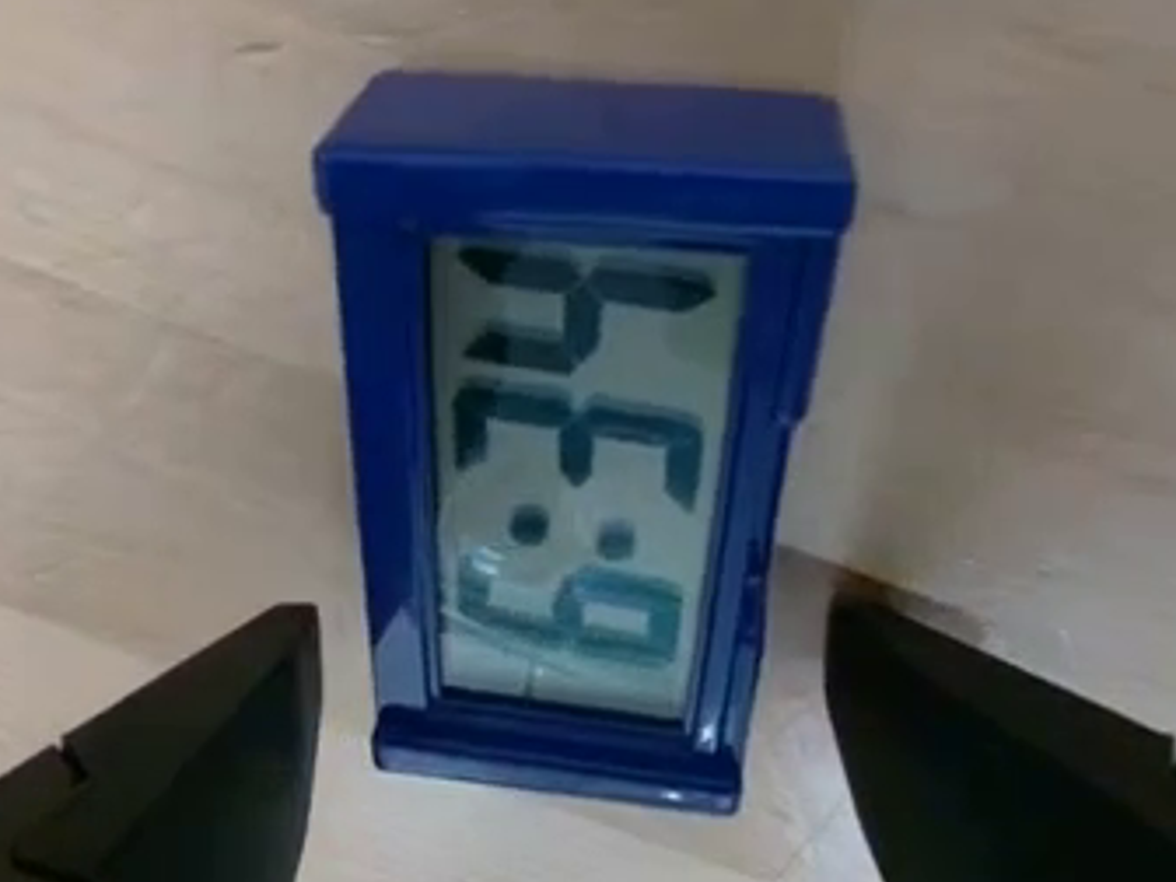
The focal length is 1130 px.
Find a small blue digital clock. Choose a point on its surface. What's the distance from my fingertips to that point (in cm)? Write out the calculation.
Where the fingertips would meet: pixel (571, 644), depth ≈ 10.9 cm
Small blue digital clock: pixel (586, 222), depth ≈ 7.5 cm
Forward = object depth - fingertip depth = 7.5 - 10.9 = -3.4 cm
Right of the fingertips ≈ -0.2 cm
Down from the fingertips ≈ -3.4 cm
Distance = √(forward² + right² + down²) = √((-3.4)² + (-0.2)² + (-3.4)²) = 4.8 cm
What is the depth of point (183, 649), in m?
0.125
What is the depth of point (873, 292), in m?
0.084
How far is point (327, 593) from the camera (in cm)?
11.5
